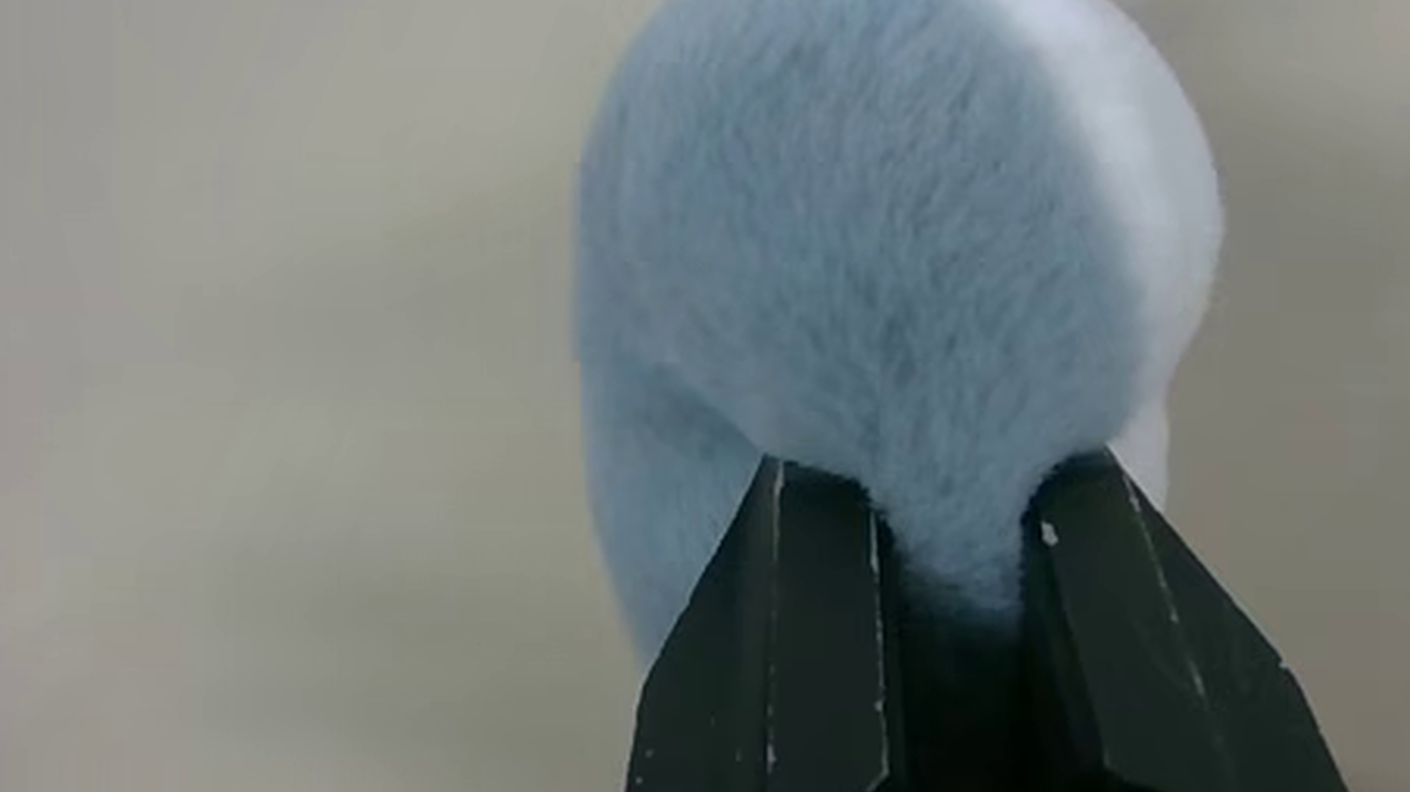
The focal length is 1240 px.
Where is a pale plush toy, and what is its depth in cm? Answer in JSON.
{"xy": [899, 216], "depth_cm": 7.4}
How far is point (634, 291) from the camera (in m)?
0.088
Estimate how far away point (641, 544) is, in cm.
9.6
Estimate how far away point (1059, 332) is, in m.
0.073
